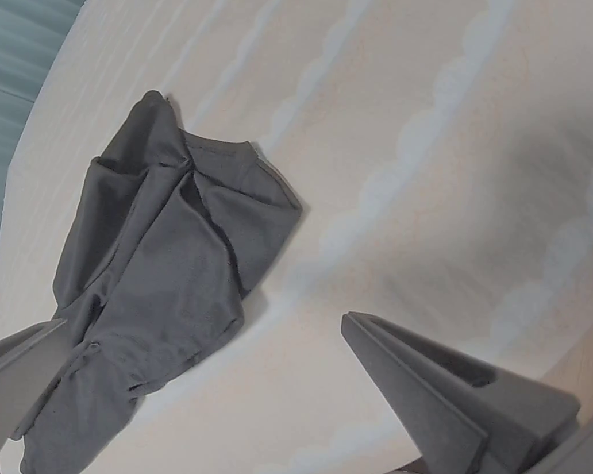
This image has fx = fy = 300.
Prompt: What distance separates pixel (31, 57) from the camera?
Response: 90.4cm

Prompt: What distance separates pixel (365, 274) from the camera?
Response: 14.3cm

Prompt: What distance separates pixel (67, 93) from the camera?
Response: 49.6cm

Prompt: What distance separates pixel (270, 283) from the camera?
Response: 16.8cm

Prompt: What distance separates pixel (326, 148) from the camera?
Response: 15.9cm

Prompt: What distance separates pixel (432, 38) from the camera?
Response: 13.1cm

